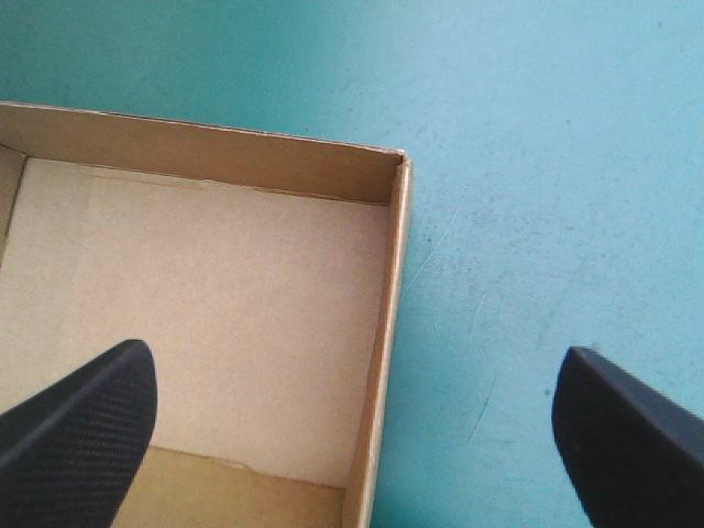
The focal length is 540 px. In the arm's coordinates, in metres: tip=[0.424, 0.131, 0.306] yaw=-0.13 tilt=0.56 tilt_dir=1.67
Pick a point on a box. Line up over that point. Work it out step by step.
Box: at (243, 250)
Going straight down, the gripper lands at: (399, 355)
Gap right in the picture: about -0.103 m
Gap up in the picture: about 0.066 m
Picture right, in the arm's axes = (cos(yaw), sin(yaw)) = (cos(-0.13), sin(-0.13)) = (0.992, -0.130)
Picture up, in the arm's axes = (-sin(yaw), cos(yaw)) = (0.130, 0.992)
Move = gap right * picture right + gap up * picture up = -0.103 * (0.992, -0.130) + 0.066 * (0.130, 0.992) = (-0.094, 0.079) m
New position = tip + move = (0.424, 0.131) + (-0.094, 0.079) = (0.330, 0.210) m
Distance to move = sqrt((-0.094)^2 + 0.079^2) = 0.123 m
Lined up already (within 0.02 m)? 0.123 >= 0.02, so no
